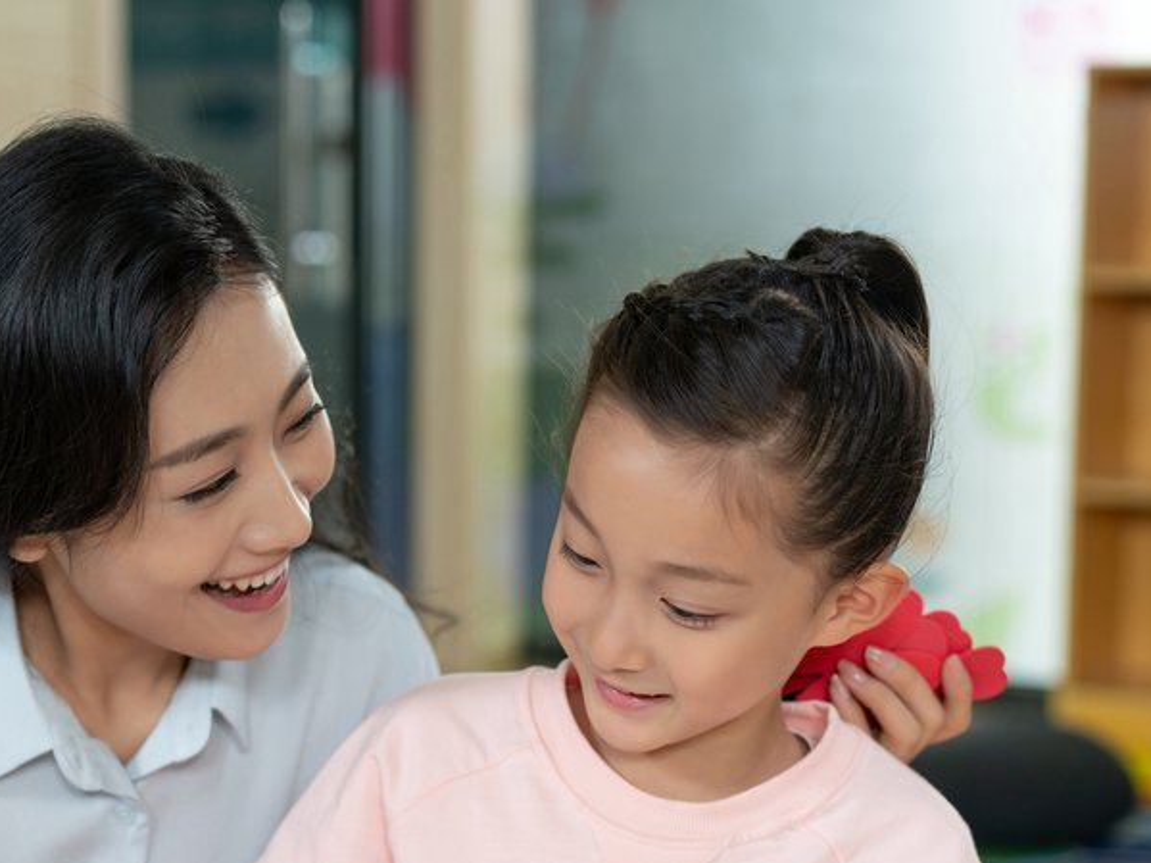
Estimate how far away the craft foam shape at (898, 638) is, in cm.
115.9
